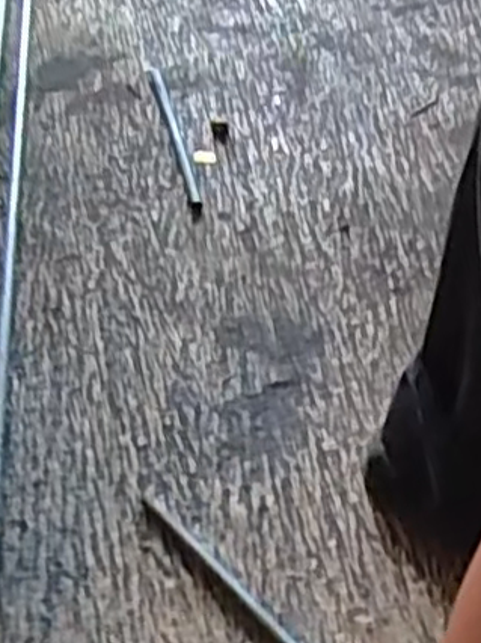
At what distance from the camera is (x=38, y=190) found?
1.011 m

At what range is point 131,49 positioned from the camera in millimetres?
1208

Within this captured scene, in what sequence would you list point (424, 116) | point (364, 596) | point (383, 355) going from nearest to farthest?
1. point (364, 596)
2. point (383, 355)
3. point (424, 116)

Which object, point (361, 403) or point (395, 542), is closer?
point (395, 542)

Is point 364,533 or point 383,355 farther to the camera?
point 383,355

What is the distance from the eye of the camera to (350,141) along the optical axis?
1039mm

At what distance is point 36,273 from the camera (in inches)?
36.62

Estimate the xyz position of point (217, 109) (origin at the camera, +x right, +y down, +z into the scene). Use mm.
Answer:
(-24, -227, 1080)

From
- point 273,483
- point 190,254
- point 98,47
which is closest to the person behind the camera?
point 273,483

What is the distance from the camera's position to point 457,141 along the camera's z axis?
1.028m

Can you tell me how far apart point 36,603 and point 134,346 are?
0.251 meters

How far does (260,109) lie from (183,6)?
0.266 meters

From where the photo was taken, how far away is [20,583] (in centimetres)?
69.3

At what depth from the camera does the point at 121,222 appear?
0.961 meters

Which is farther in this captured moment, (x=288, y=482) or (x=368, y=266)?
(x=368, y=266)

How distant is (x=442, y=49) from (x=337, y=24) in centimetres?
13.7

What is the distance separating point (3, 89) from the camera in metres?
1.144

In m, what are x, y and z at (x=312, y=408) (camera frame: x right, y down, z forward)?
(0.060, 0.071, 0.795)

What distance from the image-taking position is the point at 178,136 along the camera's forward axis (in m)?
1.067

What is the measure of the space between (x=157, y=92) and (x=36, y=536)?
0.580 m

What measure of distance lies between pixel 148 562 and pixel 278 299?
11.27 inches

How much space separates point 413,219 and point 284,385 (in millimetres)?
239

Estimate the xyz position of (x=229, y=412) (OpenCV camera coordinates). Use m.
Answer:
(-0.008, 0.075, 0.799)
